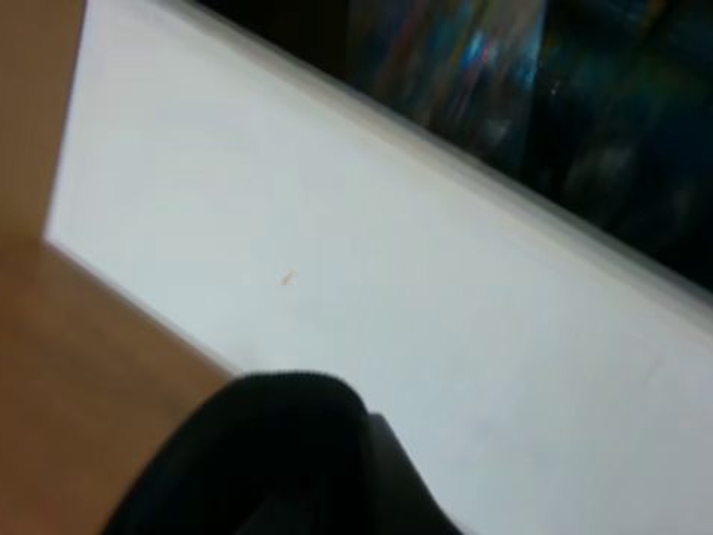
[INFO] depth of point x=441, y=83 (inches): 46.7
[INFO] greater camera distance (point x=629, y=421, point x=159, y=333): point x=159, y=333
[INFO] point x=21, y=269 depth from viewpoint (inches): 24.2
